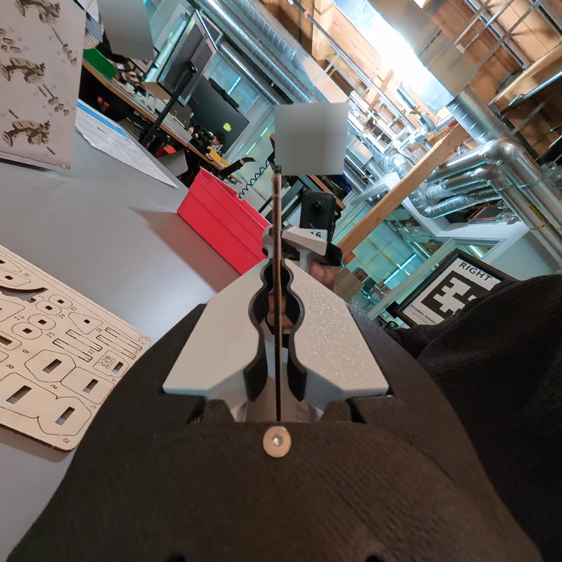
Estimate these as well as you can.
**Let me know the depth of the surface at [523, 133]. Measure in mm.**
2502 mm

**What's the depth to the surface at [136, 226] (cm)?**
32.1 cm

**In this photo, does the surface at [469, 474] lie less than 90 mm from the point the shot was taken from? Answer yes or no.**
yes

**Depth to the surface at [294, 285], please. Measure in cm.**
10.6 cm

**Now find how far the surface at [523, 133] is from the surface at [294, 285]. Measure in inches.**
151.4 in

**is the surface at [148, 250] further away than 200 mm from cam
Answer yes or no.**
yes

